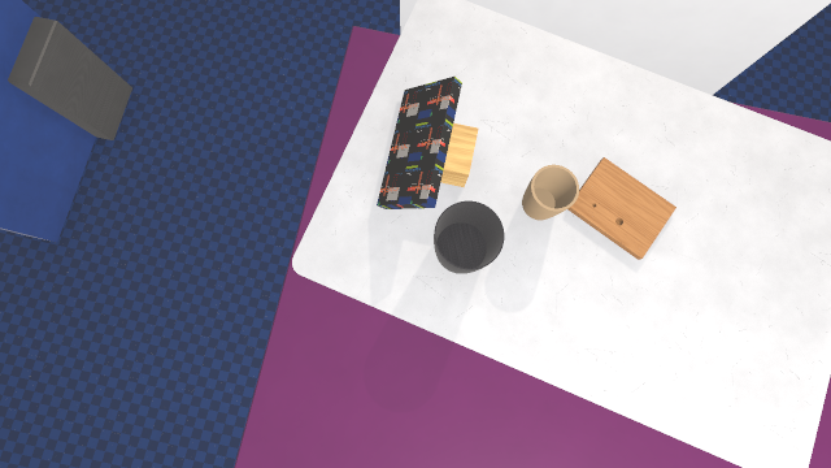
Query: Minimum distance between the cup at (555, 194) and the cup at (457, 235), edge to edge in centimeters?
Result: 5.3
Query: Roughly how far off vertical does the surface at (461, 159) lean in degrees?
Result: 90
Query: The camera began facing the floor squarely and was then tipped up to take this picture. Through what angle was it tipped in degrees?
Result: 12
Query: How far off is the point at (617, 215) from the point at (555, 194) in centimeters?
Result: 8.3
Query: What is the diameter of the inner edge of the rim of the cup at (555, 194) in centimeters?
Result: 5.0
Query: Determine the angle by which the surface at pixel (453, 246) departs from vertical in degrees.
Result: 90
